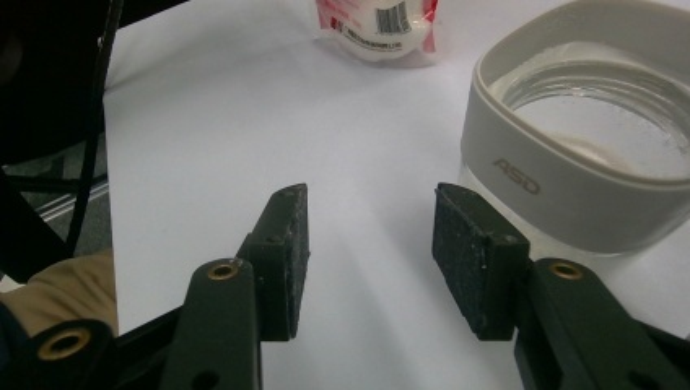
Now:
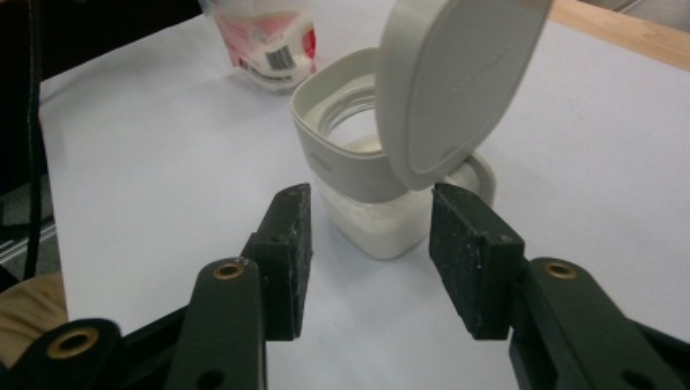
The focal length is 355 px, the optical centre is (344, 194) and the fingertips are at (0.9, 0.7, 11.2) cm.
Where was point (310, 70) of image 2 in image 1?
[425, 37]
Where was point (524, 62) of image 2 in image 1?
out of view
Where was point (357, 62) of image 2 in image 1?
[567, 20]
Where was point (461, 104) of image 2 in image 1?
out of view
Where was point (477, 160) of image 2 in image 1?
out of view
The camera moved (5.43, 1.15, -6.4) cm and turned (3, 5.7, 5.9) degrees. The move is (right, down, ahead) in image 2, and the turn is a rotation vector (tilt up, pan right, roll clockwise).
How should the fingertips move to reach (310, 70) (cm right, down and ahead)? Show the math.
In image 1: (425, 37)
Lens distortion: small
With the camera's turn undone = (425, 37) rotated by (-3, -5.7, -5.9) degrees = (372, 56)
Shift in x = 372 − 310 = 62 px
Pixels from centre = 372 − 344 = 28 px
Depth = (focal length × move right − pixels from centre × move ahead) ÷ shift = (355 × 5.43 − 28 × (-6.4)) ÷ 62 = (1927.65 − (-179.2)) ÷ 62 = 2106.85 ÷ 62 = 34.0 cm
Right of the camera = (x − centre x) × depth ÷ focal length = (310 − 344) × 34.0 ÷ 355 = -3.3 cm
Down from the camera = (y − centre y) × depth ÷ focal length = (70 − 194) × 34.0 ÷ 355 = -11.9 cm
Offset = (right, down, depth) − fingertips = (-3.3, -11.9, 34.0) − (0.9, 0.7, 11.2) = (-4.2, -12.6, 22.8) cm
Between the fingers? no
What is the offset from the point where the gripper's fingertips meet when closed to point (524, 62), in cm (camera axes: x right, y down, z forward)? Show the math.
In image 1: out of view, so can't triangulate
Depth by eye ≈ 13.7 cm
Right of the camera = (x − centre x) × depth ÷ focal length = (524 − 344) × 13.7 ÷ 355 = 6.9 cm
Down from the camera = (y − centre y) × depth ÷ focal length = (62 − 194) × 13.7 ÷ 355 = -5.1 cm
Offset = (right, down, depth) − fingertips = (6.9, -5.1, 13.7) − (0.9, 0.7, 11.2) = (6.0, -5.8, 2.5) cm
Between the fingers? no
